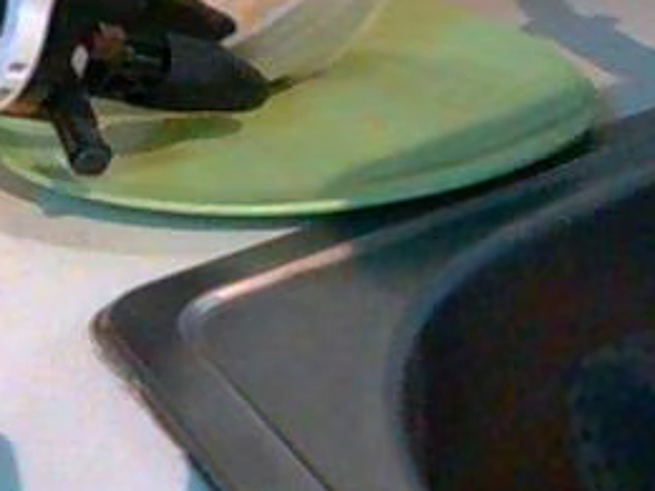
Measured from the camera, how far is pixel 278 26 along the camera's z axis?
37.4 centimetres

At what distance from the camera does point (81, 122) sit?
31.8 cm

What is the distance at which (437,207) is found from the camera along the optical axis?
0.332 m

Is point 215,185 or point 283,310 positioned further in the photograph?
point 215,185

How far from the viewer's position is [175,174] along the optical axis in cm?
36.1

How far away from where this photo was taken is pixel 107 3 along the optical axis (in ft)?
1.022

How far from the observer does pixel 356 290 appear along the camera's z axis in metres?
0.299

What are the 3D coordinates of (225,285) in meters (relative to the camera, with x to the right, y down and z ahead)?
(-0.032, 0.012, 0.301)

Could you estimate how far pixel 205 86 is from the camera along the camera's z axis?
0.356 metres

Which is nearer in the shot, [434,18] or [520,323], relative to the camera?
[520,323]

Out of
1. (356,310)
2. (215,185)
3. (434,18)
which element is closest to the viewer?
(356,310)

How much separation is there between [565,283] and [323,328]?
0.096m

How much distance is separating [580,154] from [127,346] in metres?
0.172

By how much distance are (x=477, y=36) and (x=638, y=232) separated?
0.476 feet

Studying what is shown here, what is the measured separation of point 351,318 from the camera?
11.30 inches

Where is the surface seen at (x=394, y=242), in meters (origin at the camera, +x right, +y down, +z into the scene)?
(0.019, -0.001, 0.318)

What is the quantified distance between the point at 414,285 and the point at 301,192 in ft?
0.199

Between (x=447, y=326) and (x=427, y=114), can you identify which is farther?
(x=427, y=114)

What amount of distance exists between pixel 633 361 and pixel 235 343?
19.3 cm

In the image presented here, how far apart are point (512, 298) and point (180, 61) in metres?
0.136

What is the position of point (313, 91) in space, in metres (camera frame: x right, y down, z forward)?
(-0.007, -0.064, 0.422)

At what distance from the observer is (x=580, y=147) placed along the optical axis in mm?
362

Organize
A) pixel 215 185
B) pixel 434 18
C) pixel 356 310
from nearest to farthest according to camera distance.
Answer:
1. pixel 356 310
2. pixel 215 185
3. pixel 434 18
